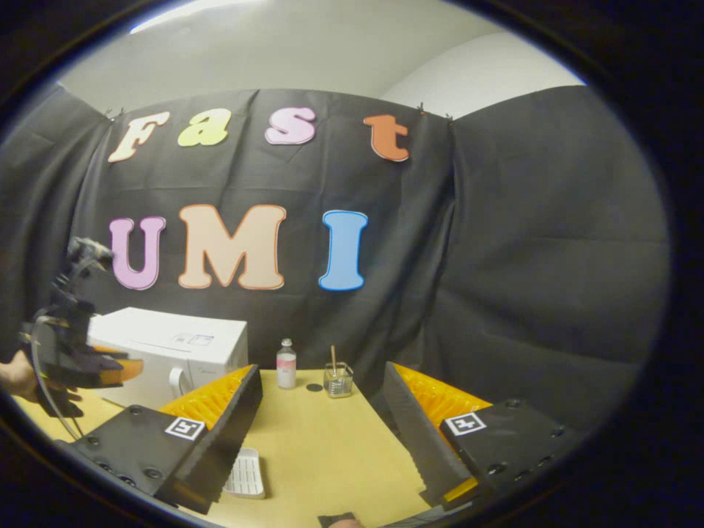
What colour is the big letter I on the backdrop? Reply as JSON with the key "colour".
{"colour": "blue"}
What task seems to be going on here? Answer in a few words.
Handling tabletop items with hand-held grippers
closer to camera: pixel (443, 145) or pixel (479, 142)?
The nearer one is pixel (479, 142).
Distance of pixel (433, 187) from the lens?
About 930 millimetres from the camera.
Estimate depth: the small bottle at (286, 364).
I'd say 652 millimetres.
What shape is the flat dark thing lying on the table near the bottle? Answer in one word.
Round
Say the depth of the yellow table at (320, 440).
That's 414 millimetres.
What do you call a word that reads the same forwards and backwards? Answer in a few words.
A palindrome
